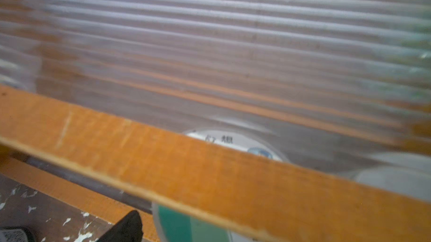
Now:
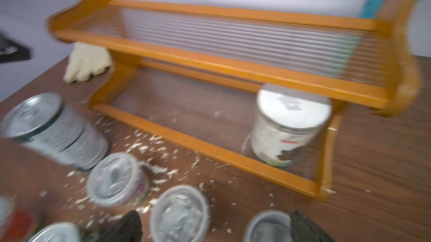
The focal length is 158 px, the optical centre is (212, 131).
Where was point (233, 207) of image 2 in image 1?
out of view
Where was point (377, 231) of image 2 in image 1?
out of view
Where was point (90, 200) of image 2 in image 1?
out of view
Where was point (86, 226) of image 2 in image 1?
out of view
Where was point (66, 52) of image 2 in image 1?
out of view
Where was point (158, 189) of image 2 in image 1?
out of view
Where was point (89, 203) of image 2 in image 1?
out of view
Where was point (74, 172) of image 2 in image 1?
out of view
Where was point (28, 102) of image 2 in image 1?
out of view
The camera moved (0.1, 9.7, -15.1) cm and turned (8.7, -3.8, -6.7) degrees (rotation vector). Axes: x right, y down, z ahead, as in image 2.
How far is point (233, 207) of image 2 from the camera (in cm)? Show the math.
Match in image 1: out of view, so can't triangulate
Depth by eye ≈ 24.6 cm
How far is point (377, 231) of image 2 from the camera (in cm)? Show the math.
Match in image 1: out of view, so can't triangulate
Depth by eye ≈ 21.6 cm
